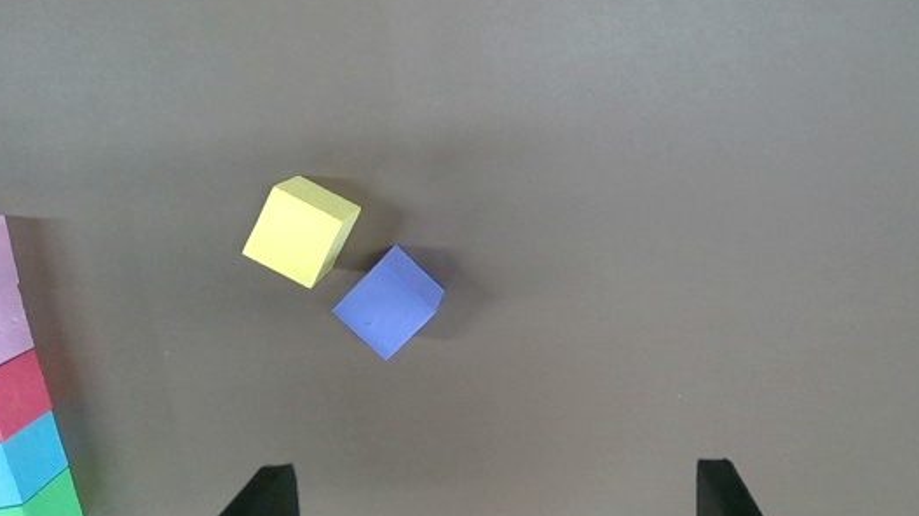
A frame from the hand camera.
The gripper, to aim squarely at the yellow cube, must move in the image up.
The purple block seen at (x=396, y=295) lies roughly 388 millimetres from the fingertips.
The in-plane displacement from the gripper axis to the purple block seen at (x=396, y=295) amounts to 102 millimetres to the left and 38 millimetres down.
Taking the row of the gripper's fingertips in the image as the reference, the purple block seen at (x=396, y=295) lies above it.
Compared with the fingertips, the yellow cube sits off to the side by 171 millimetres to the left.
